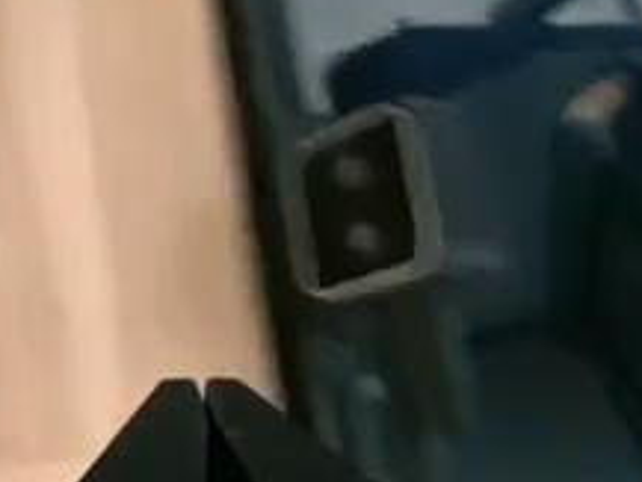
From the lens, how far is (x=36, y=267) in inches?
9.11

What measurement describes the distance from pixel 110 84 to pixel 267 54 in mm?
56

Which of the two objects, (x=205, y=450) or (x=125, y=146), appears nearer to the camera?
(x=205, y=450)

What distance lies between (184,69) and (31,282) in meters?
0.09

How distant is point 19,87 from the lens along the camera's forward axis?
0.798ft

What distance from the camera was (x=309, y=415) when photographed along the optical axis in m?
0.27

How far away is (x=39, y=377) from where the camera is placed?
0.733 feet

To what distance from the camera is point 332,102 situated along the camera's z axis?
1.013ft

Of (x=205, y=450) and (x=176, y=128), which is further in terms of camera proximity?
(x=176, y=128)

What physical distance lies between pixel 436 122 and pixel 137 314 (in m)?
0.09

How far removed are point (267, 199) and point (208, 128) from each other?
1.06 inches

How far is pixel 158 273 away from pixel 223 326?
2.4 centimetres

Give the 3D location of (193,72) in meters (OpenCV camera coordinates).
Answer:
(-0.038, -0.050, 0.283)

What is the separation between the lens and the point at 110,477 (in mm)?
76

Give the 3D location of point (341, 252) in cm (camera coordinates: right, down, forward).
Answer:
(0.4, 0.3, 26.3)

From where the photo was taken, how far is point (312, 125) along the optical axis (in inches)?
11.71

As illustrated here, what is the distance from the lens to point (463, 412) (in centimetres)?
26.2

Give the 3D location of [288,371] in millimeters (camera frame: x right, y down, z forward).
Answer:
(-10, 37, 272)

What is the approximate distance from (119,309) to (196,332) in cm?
2.4

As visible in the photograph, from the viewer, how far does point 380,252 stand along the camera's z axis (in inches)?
10.04
